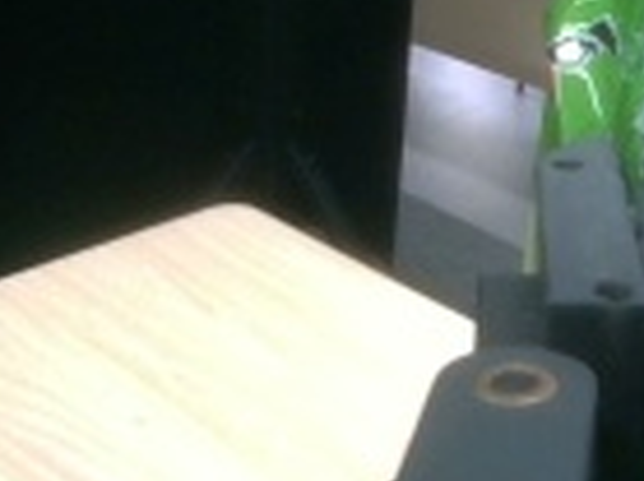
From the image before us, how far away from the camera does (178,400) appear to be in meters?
0.596

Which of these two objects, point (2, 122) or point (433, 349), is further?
point (2, 122)

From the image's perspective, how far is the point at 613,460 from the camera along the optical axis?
0.261 ft

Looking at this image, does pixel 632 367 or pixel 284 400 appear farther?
pixel 284 400

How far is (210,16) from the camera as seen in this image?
1.634m

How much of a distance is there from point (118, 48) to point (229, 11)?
201mm

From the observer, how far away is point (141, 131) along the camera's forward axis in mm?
1631

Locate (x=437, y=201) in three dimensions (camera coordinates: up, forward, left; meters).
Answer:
(0.085, 2.190, -0.255)

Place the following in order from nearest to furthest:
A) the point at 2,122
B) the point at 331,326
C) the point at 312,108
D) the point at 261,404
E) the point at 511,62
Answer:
the point at 261,404 → the point at 331,326 → the point at 2,122 → the point at 312,108 → the point at 511,62

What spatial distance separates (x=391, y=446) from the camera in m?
0.555

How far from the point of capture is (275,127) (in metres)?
1.706

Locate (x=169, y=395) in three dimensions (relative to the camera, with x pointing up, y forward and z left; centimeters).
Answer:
(-8.5, 59.9, 8.1)

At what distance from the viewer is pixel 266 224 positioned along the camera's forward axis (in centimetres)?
78.0

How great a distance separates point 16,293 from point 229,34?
104.4cm

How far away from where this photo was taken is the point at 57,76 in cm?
149.9

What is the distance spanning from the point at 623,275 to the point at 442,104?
8.782ft

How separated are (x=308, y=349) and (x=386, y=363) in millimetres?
50
